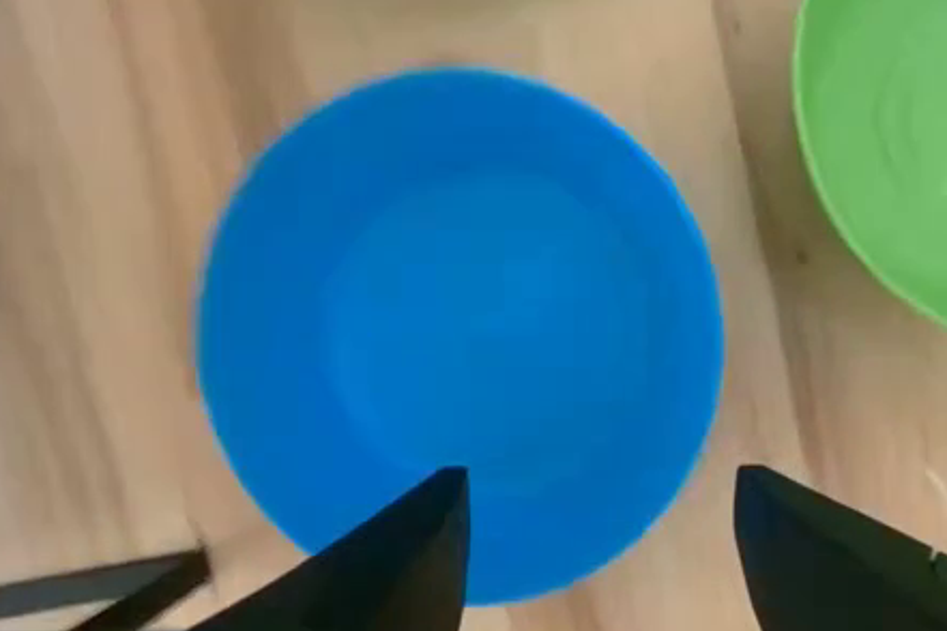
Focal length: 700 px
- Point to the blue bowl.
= (460, 331)
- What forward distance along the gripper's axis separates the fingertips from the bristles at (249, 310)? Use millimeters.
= Not found.
